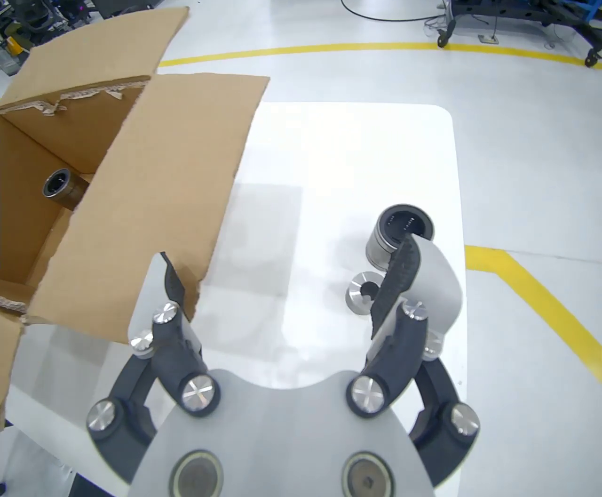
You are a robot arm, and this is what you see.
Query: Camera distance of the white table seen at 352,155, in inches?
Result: Around 13.0 in.
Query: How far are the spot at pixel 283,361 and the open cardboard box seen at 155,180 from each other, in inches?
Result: Around 8.5 in.
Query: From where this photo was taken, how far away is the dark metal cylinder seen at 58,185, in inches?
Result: Around 12.2 in.
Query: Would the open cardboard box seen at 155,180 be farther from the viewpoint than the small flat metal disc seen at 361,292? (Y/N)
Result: N.
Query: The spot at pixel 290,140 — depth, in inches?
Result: Around 14.3 in.
